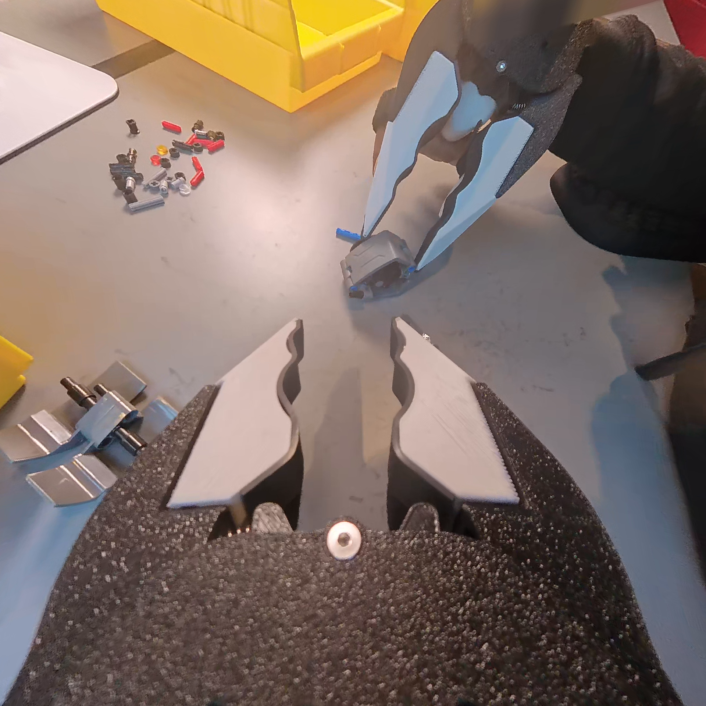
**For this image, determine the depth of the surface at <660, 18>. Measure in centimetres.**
48.3 centimetres

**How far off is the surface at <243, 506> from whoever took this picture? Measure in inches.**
2.5 inches

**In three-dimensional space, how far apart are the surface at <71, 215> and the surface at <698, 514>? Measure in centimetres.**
45.1 centimetres

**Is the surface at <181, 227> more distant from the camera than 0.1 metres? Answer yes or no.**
yes

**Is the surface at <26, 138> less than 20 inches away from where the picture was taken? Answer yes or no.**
yes

